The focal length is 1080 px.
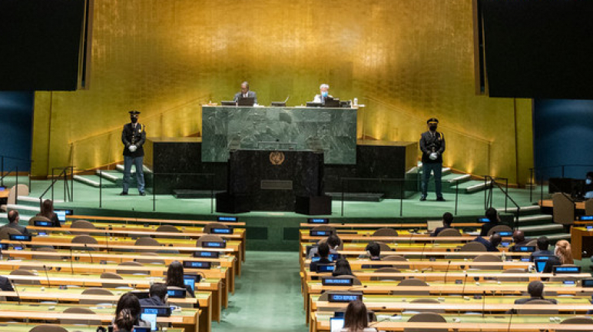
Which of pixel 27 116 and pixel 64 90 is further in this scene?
pixel 27 116

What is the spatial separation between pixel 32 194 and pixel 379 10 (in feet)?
28.7

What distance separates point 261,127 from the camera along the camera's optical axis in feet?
71.8

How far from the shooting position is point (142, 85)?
24495 mm

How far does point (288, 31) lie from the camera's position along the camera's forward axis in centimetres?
2480

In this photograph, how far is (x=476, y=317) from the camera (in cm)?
1041

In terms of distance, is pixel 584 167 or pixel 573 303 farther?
pixel 584 167

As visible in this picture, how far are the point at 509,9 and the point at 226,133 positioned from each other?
6.10 metres

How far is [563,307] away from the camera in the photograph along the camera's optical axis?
34.5ft

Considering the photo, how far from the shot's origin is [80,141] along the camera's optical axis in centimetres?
2410

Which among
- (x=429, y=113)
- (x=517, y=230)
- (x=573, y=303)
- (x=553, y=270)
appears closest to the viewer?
(x=573, y=303)

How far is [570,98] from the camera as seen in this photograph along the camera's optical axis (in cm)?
2090

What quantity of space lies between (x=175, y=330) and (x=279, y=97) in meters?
15.4

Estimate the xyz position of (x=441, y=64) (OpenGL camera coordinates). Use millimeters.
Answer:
(3261, 2293, -24284)

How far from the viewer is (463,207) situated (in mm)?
20759

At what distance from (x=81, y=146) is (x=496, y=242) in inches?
472

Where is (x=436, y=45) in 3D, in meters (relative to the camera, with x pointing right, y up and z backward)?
(3.16, 2.71, -24.32)

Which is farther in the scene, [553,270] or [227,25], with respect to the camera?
[227,25]

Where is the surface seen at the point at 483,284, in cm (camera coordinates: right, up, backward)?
(209, -132, -1209)

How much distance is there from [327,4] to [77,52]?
6.55 m

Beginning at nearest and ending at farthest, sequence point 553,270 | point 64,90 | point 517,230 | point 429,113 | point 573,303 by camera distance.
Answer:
point 573,303
point 553,270
point 517,230
point 64,90
point 429,113

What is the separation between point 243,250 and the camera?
16.7 metres

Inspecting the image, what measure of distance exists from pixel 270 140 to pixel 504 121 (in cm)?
548
